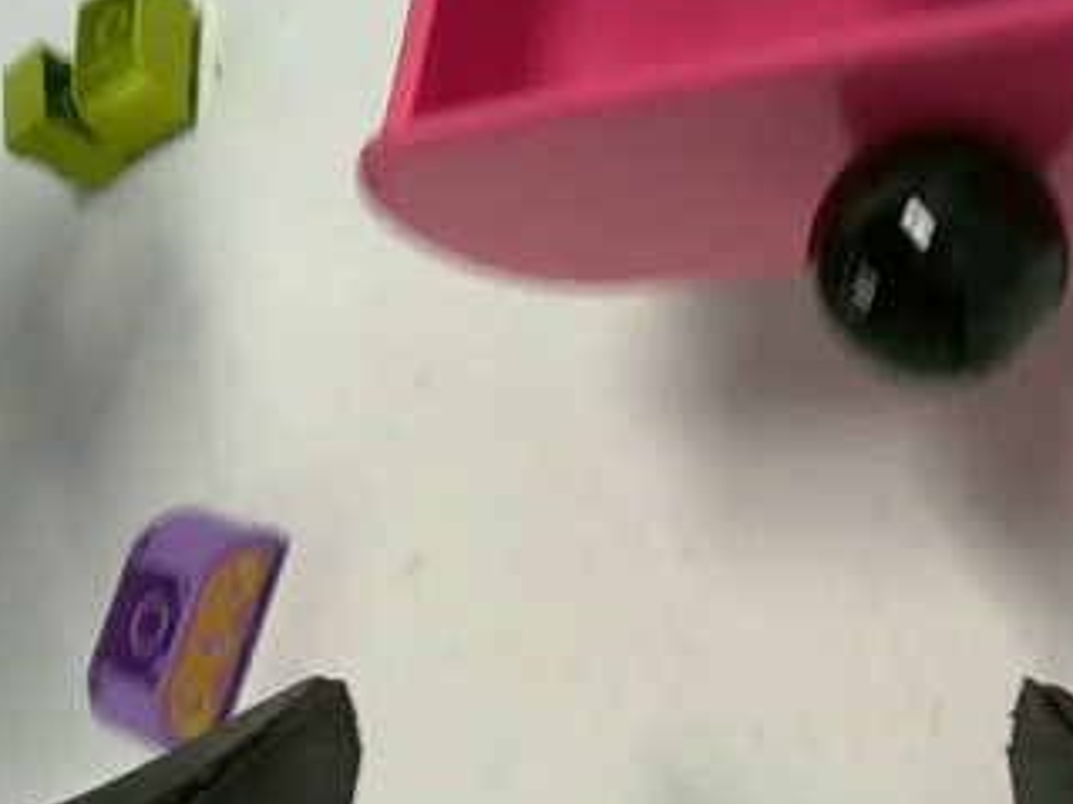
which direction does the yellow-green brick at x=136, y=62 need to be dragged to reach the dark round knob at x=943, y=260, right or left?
right

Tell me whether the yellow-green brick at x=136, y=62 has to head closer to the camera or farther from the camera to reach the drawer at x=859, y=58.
closer

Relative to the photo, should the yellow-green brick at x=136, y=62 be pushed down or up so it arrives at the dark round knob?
down

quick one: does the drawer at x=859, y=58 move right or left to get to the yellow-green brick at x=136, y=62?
left

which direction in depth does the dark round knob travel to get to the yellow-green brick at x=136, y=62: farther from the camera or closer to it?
farther

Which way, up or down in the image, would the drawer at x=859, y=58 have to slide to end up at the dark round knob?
down

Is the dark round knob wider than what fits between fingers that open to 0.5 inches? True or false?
true

